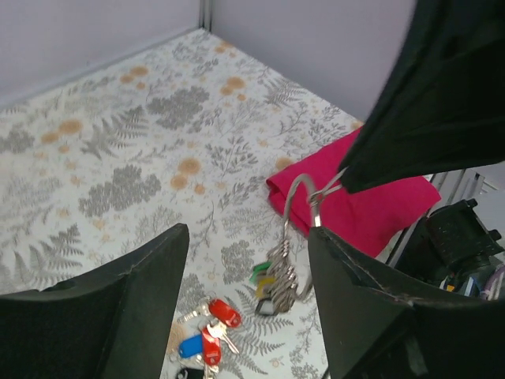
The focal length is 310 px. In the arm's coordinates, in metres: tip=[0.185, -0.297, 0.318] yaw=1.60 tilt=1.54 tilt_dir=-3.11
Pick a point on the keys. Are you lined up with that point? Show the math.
Keys: pixel (209, 335)
Where the gripper would land if lowered vertically: (210, 354)
Gap right in the picture ≈ -0.003 m
Gap up in the picture ≈ 0.021 m
Picture right, in the arm's axes = (cos(yaw), sin(yaw)) = (cos(1.60), sin(1.60)) = (-0.029, 1.000)
Picture up, in the arm's axes = (-sin(yaw), cos(yaw)) = (-1.000, -0.029)
Move = gap right × picture right + gap up × picture up = -0.003 × (-0.029, 1.000) + 0.021 × (-1.000, -0.029) = (-0.021, -0.004) m
New position = tip + move = (0.185, -0.297) + (-0.021, -0.004) = (0.164, -0.301) m
Length of the move = √((-0.021)² + (-0.004)²) = 0.021 m
Lined up (within 0.02 m)? 0.021 ≥ 0.02, so no
